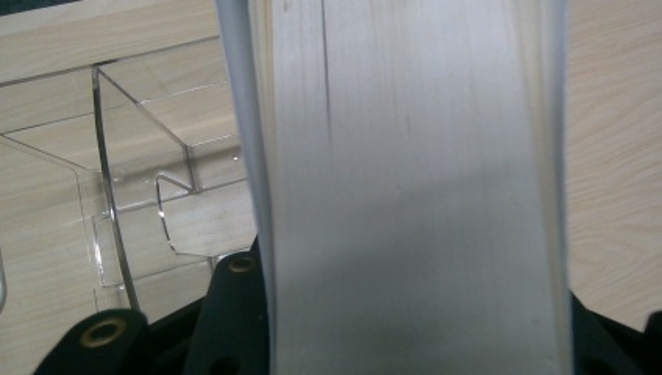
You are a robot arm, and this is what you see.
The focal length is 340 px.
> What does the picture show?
A close-up view of a thick, pale object with a streaked surface, held by a black gripper above a light wood-grain surface with a clear plastic holder on it.
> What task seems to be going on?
The gripper seems to be moving a thick, pale object, perhaps a book, near a clear holder.
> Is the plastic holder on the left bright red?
No, it's clear.
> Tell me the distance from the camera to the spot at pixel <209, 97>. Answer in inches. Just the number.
11.8
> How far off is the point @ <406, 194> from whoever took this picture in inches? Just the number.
2.4
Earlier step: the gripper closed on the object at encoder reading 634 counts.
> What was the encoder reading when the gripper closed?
The encoder reading was 634 counts.
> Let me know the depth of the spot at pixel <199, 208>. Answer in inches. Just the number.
11.0
